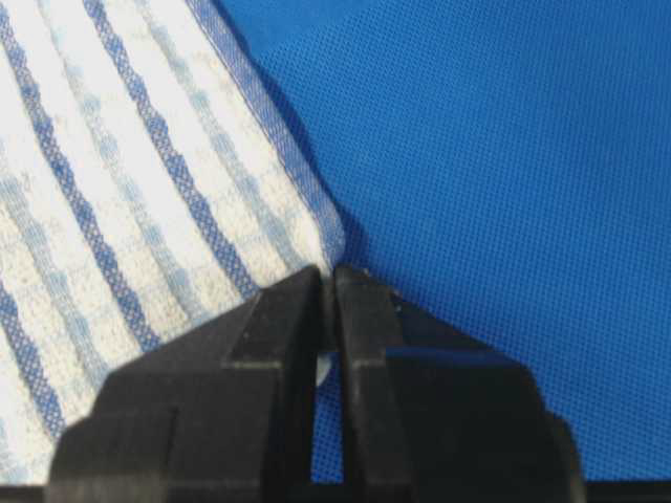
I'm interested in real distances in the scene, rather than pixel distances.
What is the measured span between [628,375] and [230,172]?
0.358ft

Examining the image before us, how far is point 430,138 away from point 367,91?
21 mm

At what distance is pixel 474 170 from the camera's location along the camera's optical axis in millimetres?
174

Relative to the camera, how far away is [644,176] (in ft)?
0.573

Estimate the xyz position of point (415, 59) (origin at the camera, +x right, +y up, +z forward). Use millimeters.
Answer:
(23, 54, 182)

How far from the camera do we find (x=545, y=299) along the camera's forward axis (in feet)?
0.544

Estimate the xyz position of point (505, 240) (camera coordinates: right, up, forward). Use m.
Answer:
(0.043, 0.005, 0.169)

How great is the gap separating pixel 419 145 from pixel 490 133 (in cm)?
1.9

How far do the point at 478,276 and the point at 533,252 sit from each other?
15mm

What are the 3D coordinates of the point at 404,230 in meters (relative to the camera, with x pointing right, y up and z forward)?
(0.018, 0.008, 0.169)

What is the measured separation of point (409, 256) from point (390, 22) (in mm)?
66

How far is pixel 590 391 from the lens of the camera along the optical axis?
160 mm

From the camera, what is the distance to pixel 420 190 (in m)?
0.172

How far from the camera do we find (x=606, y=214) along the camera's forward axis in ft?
0.564

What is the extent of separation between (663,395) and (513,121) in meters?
0.077

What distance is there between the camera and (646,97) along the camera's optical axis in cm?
18.1

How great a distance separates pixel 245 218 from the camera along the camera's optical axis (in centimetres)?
17.1

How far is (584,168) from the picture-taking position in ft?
0.573
